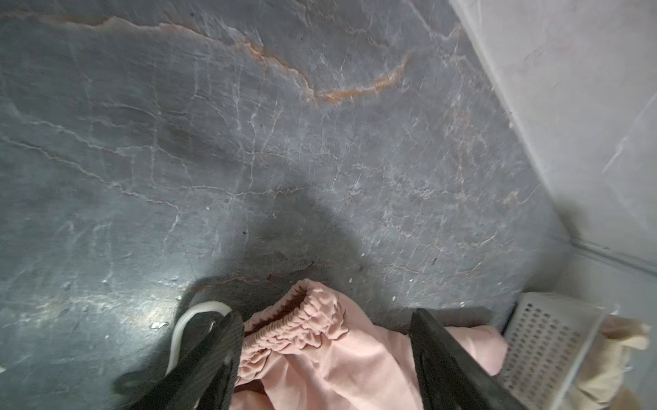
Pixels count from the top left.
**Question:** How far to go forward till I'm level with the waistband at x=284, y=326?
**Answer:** 2.8 cm

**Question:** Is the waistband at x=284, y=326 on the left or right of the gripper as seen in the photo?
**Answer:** left

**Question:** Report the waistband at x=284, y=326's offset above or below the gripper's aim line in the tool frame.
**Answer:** down by 3.8 cm

